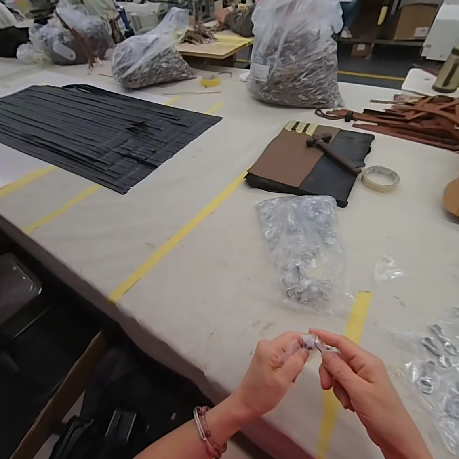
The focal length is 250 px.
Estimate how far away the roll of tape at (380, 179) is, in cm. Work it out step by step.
Endpoints: (360, 179), (399, 179)
Actual span ≈ 10.3 cm
Apparent span = 399 − 360 = 39 px
Depth = focal length × actual span / apparent span = 250 × 10.3 / 39 = 66.0 cm
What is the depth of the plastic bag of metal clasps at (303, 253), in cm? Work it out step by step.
Endpoints: (294, 195), (312, 310)
Actual span ≈ 23.7 cm
Apparent span = √((312 − 294)² + (310 − 195)²) = 116 px
Depth = focal length × actual span / apparent span = 250 × 23.7 / 116 = 51.1 cm
